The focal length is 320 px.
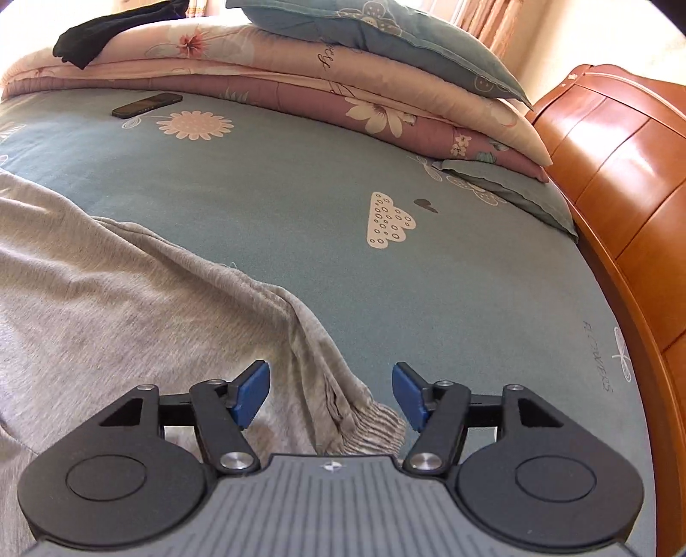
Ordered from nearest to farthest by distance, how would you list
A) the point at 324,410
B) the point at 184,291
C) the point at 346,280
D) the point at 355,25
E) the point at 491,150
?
1. the point at 324,410
2. the point at 184,291
3. the point at 346,280
4. the point at 355,25
5. the point at 491,150

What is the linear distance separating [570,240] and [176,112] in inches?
37.33

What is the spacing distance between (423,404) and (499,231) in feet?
1.724

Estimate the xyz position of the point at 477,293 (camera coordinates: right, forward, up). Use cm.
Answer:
(18.0, 37.1, 0.3)

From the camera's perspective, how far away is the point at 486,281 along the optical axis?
0.393 m

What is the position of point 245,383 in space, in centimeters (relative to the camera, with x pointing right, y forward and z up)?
(-3.0, 10.3, -3.0)

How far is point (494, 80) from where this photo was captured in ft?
1.731

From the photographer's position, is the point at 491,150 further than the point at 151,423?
Yes

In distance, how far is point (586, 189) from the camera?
63.6 cm

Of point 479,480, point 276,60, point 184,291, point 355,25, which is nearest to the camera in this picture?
point 479,480

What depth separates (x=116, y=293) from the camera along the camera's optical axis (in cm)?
22.9

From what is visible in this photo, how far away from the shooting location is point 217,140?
1.523ft

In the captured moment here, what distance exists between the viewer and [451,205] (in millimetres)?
516

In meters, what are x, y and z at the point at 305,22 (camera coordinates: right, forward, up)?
(-0.057, 0.464, 0.548)

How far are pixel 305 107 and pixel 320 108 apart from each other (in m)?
0.036

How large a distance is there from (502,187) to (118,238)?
72.9 cm

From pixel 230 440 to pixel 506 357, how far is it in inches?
13.02

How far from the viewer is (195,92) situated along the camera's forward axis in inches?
23.81

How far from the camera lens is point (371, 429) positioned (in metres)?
0.197

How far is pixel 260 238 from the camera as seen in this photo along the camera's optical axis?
1.075ft

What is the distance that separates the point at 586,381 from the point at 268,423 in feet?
1.335

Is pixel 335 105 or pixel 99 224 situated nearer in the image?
pixel 99 224

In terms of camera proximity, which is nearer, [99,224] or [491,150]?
[99,224]
